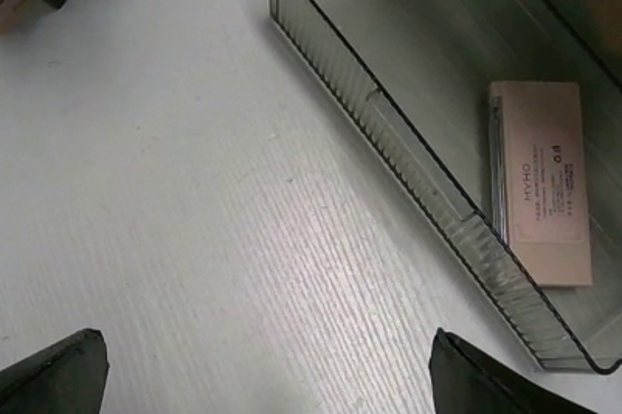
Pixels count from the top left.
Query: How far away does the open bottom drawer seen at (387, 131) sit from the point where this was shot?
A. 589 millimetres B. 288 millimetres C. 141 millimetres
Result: B
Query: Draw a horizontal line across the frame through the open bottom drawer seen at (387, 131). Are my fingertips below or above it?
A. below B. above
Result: A
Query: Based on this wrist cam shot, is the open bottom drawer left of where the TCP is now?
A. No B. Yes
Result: A
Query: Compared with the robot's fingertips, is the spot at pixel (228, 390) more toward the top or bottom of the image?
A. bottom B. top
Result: A
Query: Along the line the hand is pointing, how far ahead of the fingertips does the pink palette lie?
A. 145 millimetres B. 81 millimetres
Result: A
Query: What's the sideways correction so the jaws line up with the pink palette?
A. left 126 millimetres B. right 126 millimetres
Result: B
